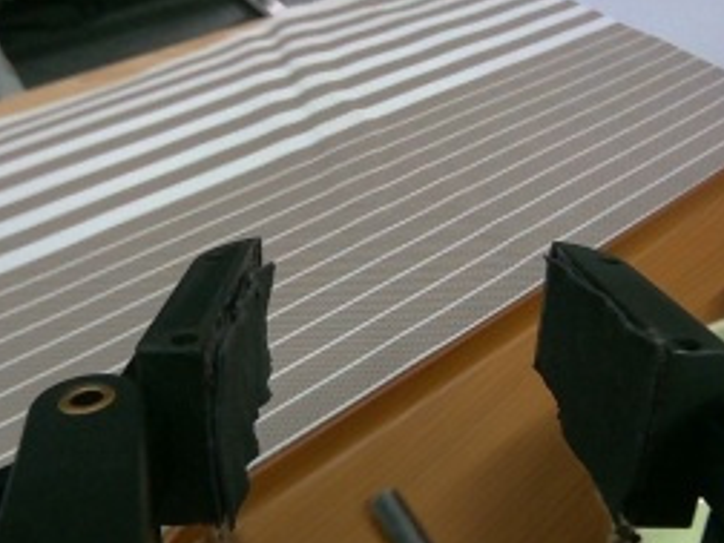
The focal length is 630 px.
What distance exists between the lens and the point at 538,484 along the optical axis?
0.202m

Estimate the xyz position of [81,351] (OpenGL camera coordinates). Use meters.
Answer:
(-0.108, -0.031, -0.237)

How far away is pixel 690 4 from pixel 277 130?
1.114 ft

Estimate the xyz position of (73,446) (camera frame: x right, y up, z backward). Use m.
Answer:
(-0.030, -0.018, -0.063)

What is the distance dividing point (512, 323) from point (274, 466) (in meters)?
0.107

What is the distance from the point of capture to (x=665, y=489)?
0.079 metres

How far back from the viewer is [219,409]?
77 mm

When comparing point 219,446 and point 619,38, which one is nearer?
point 219,446

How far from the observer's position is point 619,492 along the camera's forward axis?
82 millimetres

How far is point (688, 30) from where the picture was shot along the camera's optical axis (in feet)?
1.432

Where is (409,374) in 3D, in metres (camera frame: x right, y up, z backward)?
(0.016, -0.036, -0.219)

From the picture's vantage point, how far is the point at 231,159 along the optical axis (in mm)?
322

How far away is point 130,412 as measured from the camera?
0.225ft

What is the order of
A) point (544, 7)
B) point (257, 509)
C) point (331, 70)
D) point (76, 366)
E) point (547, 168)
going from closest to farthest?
1. point (257, 509)
2. point (76, 366)
3. point (547, 168)
4. point (331, 70)
5. point (544, 7)

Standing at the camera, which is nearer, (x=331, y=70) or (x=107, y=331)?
(x=107, y=331)

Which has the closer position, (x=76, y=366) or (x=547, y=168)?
(x=76, y=366)

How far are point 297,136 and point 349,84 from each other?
6.1cm

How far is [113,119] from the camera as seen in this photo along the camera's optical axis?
1.131 feet

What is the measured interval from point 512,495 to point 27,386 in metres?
0.176

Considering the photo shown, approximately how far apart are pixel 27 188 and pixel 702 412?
0.313 m

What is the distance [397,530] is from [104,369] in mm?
123

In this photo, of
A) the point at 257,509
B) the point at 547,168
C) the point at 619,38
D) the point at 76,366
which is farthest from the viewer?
the point at 619,38

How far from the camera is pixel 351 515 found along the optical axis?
0.193 metres
